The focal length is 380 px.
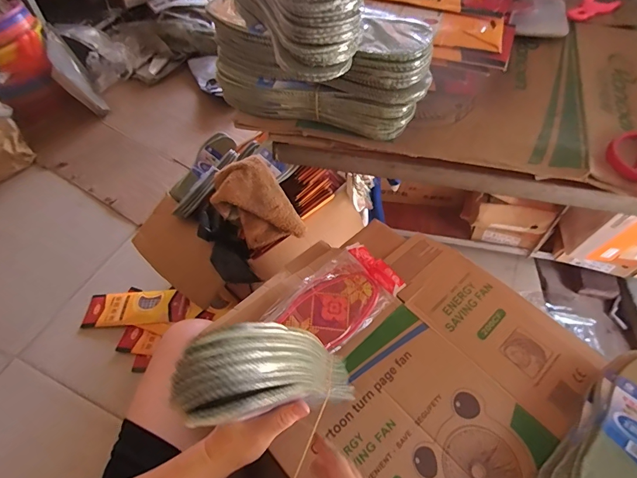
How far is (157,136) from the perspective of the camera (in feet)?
4.990

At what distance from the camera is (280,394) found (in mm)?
261

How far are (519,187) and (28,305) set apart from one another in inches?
50.35

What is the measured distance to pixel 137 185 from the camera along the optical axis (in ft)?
4.725

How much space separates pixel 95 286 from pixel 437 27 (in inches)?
44.67

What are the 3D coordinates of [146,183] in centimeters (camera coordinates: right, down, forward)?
(-65.7, -21.2, 144.1)

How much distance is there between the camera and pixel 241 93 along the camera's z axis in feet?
1.342

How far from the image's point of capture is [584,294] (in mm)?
1158

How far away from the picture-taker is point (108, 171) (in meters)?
1.445

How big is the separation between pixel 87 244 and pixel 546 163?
1.270 meters

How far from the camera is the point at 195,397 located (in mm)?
238

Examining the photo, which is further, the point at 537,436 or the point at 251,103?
the point at 537,436

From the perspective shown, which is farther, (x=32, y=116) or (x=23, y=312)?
(x=32, y=116)

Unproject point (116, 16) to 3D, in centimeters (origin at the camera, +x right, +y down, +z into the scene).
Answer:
(-100.7, -110.5, 187.0)

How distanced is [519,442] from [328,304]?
0.289m

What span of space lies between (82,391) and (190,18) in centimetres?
162.5

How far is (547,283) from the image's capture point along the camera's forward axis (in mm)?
1198

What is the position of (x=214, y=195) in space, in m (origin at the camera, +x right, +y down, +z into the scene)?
(-0.218, -0.091, 0.785)

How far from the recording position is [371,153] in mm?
399

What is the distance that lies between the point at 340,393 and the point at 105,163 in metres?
1.427

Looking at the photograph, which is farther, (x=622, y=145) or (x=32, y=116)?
(x=32, y=116)

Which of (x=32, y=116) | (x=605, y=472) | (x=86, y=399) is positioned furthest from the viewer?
(x=32, y=116)

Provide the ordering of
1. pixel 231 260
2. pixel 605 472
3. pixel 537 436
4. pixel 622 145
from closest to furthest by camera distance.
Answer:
pixel 622 145
pixel 605 472
pixel 537 436
pixel 231 260
